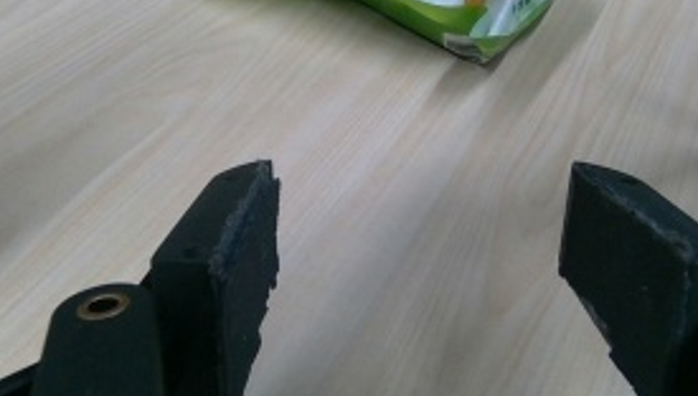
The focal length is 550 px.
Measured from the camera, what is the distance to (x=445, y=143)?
0.764 feet

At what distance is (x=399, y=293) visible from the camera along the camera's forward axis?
0.618ft

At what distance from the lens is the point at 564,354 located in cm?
17.2

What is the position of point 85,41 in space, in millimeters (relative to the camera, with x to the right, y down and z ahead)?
(-137, -81, 287)

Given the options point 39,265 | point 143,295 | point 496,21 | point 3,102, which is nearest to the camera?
point 143,295

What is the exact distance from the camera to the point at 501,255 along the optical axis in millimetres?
196

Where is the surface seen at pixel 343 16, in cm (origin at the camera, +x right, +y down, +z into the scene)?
(-0.3, -10.0, 29.7)

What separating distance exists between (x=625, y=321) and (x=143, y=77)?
245 mm

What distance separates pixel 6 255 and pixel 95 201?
0.112ft

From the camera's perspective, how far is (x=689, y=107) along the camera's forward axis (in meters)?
0.244

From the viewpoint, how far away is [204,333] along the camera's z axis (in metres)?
0.073

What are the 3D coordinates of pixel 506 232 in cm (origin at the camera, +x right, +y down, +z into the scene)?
(5.8, 1.3, 20.3)

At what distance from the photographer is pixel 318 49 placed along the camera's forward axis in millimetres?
278

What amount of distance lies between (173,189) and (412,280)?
0.101 meters

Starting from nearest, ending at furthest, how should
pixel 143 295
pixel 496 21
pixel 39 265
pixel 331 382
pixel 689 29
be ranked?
pixel 143 295 < pixel 331 382 < pixel 39 265 < pixel 496 21 < pixel 689 29

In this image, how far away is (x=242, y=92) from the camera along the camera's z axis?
257mm

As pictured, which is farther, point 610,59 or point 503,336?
point 610,59

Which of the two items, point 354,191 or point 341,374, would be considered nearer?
point 341,374

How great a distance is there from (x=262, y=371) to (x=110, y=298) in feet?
0.362

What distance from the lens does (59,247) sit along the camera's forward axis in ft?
0.672

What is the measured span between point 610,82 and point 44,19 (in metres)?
0.299

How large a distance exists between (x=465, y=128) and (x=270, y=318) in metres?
0.117

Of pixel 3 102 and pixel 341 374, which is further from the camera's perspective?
pixel 3 102
